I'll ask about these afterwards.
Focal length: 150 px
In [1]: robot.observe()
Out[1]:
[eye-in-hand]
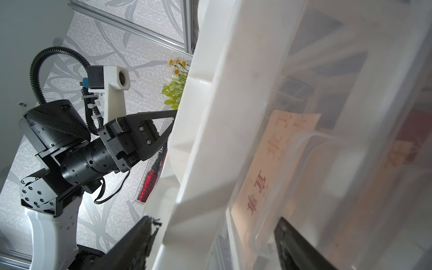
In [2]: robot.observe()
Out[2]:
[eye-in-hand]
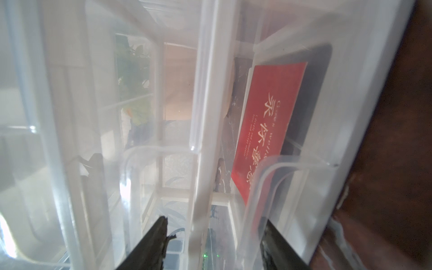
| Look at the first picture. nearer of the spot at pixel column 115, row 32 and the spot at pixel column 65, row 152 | spot at pixel column 65, row 152 |
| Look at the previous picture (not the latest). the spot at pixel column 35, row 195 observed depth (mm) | 231 |
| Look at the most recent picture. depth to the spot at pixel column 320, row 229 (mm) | 89 |
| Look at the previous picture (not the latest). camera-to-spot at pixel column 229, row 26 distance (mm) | 64 |
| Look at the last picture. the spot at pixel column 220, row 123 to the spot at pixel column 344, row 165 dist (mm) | 67 |
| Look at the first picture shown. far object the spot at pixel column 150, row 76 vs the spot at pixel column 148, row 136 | spot at pixel column 150, row 76 |
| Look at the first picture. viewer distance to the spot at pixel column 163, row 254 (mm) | 83 |
